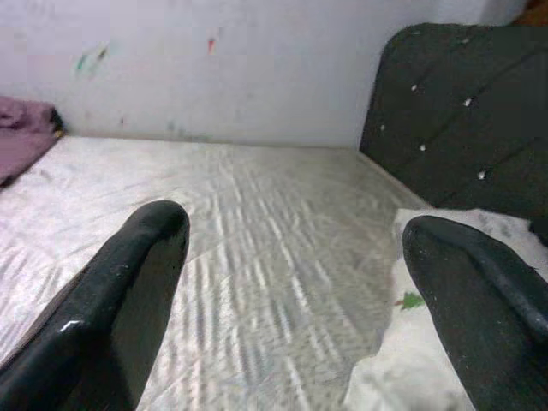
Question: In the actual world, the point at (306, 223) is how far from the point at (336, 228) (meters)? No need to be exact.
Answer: 0.08 meters

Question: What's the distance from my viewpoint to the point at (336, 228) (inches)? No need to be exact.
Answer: 37 inches

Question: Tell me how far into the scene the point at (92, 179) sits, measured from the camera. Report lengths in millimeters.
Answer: 1017 millimeters

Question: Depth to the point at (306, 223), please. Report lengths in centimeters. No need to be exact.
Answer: 96 centimeters

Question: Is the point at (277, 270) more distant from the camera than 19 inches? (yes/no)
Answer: yes

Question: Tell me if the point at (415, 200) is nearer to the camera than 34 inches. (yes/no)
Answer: no

